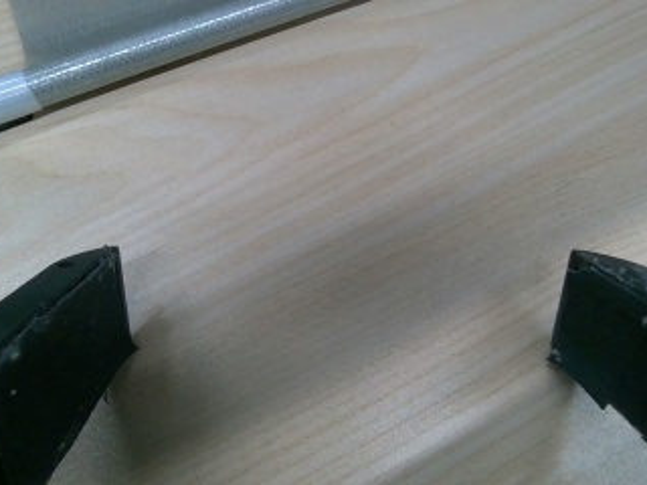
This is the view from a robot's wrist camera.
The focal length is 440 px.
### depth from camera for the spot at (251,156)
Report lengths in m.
0.123 m.

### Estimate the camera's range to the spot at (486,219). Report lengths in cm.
11.8 cm.

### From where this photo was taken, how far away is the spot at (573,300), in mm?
82 mm.

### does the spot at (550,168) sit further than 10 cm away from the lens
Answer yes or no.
Yes.

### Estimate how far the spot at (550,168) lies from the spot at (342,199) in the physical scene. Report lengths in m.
0.060 m.

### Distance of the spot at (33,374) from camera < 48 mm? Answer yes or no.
No.

